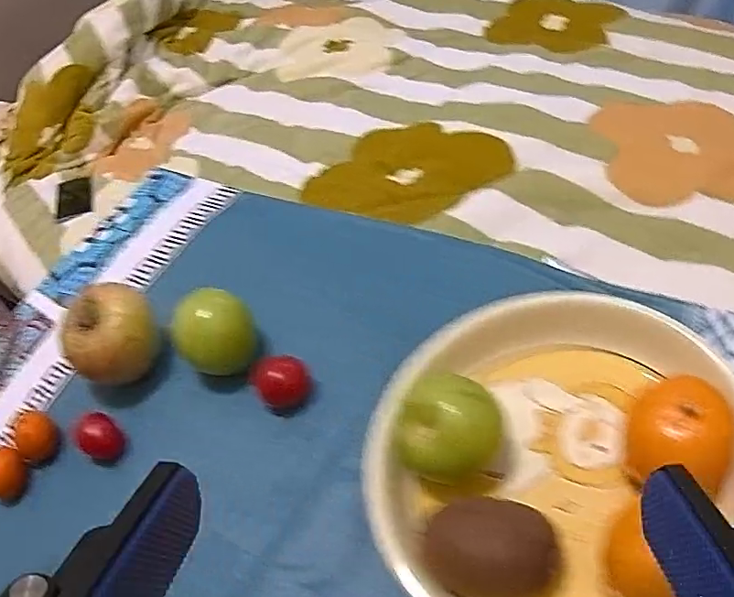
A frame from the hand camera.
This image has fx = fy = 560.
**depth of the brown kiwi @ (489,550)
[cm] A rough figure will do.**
About 21 cm

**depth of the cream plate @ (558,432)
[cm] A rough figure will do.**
About 28 cm

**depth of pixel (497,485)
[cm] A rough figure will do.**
About 27 cm

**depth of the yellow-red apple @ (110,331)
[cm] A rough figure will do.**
About 34 cm

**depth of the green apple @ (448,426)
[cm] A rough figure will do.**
About 25 cm

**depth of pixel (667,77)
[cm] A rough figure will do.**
About 80 cm

